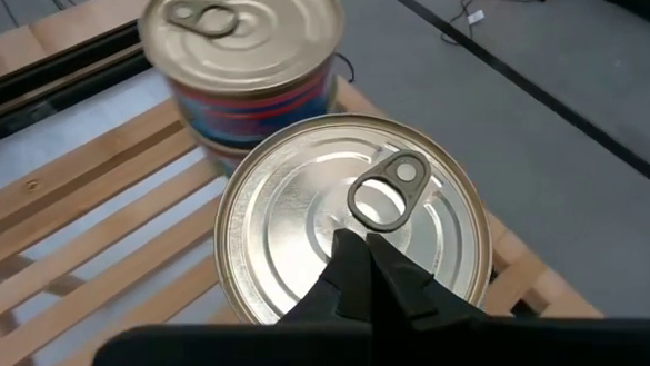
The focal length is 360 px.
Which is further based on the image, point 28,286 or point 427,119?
point 427,119

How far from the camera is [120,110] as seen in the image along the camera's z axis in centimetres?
44.9

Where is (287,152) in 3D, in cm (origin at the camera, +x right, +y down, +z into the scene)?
(-1.5, -1.2, 14.0)

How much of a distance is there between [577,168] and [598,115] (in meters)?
0.349

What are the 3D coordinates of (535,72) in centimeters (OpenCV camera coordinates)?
(100.2, -52.5, 167.8)

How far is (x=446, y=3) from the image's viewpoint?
1.913 m

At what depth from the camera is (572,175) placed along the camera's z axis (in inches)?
54.95

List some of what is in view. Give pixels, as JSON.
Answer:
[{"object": "round gold-topped tin", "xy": [352, 225]}]

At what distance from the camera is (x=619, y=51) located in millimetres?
1766

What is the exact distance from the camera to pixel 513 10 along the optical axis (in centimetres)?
191.0

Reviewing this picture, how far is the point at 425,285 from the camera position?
0.232ft

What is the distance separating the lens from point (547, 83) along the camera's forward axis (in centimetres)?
164.3

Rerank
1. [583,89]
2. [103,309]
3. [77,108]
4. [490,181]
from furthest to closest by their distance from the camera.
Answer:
[583,89] > [490,181] > [77,108] > [103,309]

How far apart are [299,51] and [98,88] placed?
0.419 metres

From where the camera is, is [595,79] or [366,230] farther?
[595,79]

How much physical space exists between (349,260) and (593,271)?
1.474m

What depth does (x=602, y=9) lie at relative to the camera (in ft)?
6.370

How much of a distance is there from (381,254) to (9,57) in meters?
0.607
